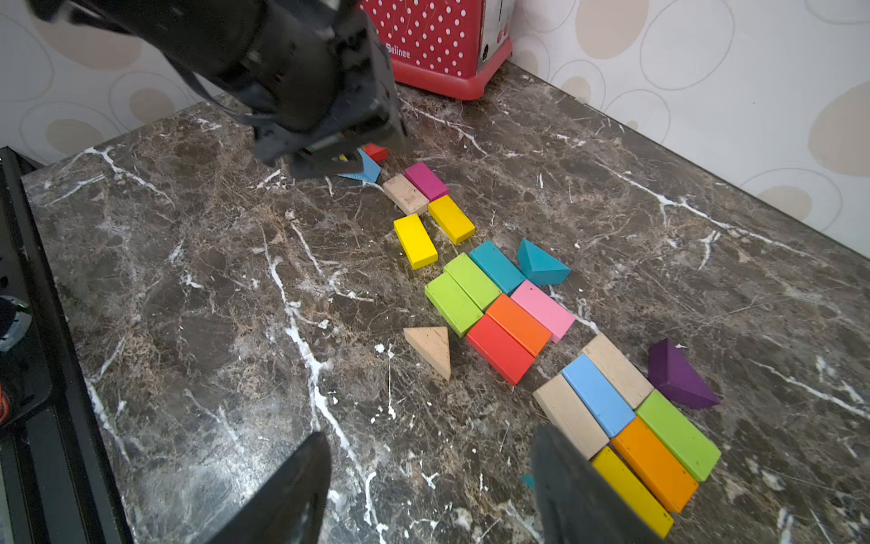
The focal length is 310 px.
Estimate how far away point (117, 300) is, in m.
0.320
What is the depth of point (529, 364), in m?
0.278
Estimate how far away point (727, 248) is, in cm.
36.6
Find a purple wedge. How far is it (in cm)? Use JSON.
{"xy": [678, 376], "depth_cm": 26.1}
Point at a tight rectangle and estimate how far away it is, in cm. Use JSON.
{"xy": [500, 348], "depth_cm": 28.5}
